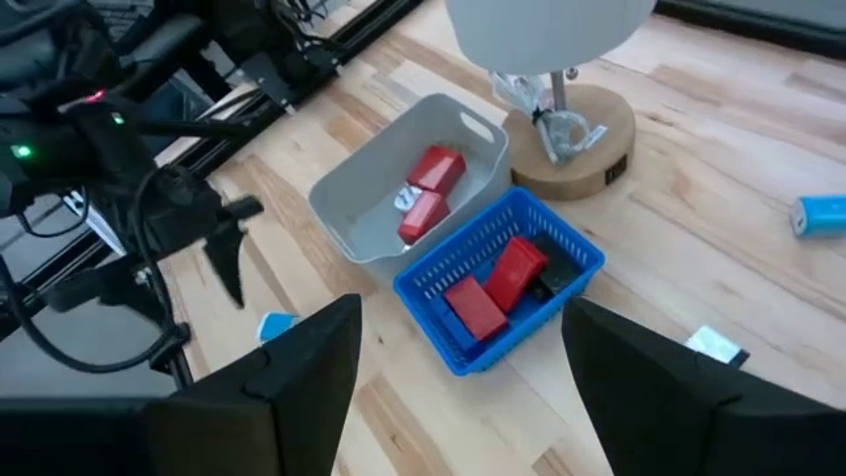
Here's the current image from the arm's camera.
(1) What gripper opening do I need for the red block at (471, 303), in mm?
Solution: 33
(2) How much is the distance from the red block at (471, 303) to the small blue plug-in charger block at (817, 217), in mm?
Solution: 284
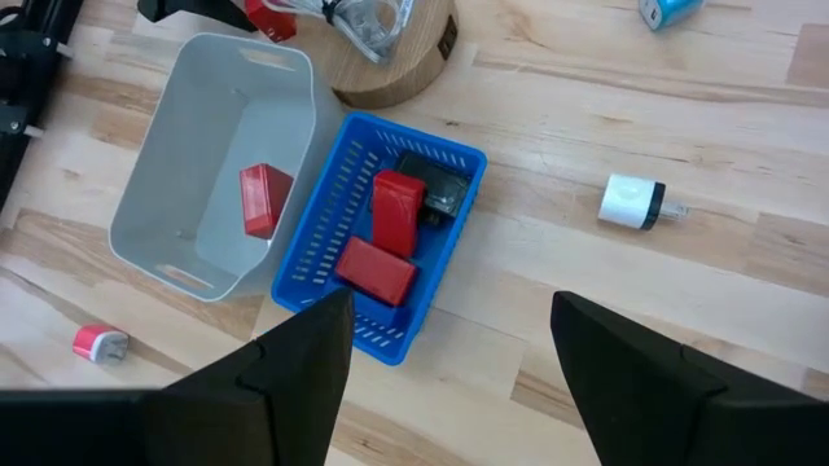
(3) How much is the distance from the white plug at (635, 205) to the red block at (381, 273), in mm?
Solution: 183
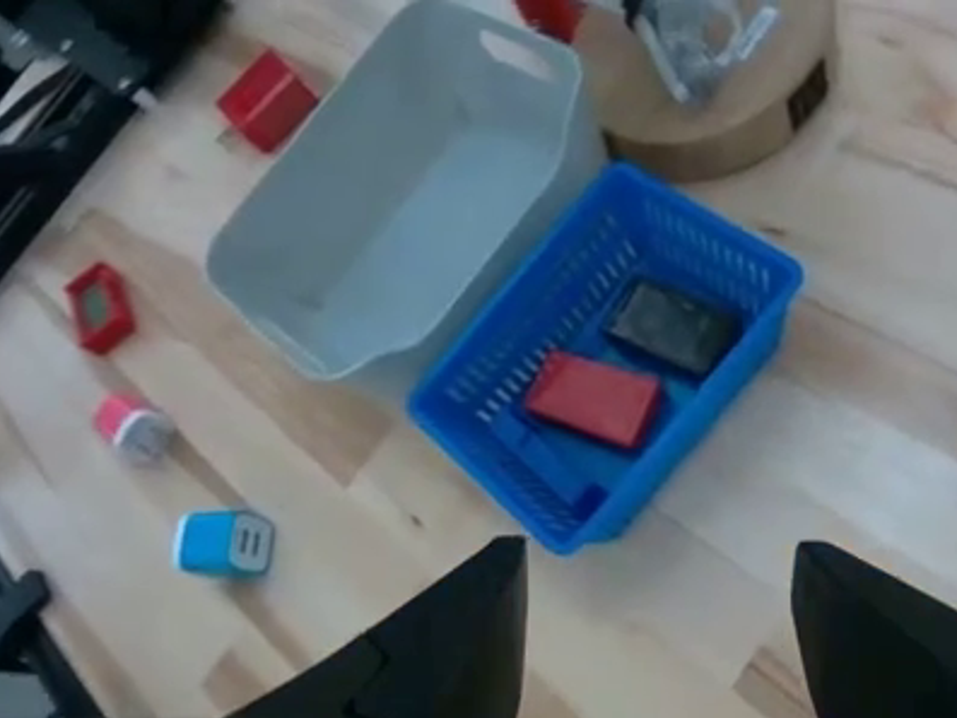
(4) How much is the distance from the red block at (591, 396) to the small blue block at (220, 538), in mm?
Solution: 210
